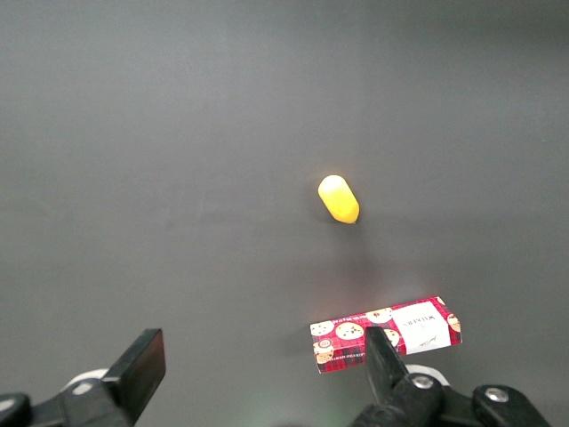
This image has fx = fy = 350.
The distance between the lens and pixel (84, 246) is 59 centimetres.
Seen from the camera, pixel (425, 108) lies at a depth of 55 centimetres.
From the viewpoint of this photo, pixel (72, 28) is 52 centimetres away.
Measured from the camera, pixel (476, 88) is 54 centimetres away.
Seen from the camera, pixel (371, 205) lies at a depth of 58 centimetres.
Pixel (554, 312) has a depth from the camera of 62 centimetres.
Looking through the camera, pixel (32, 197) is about 57 centimetres away.
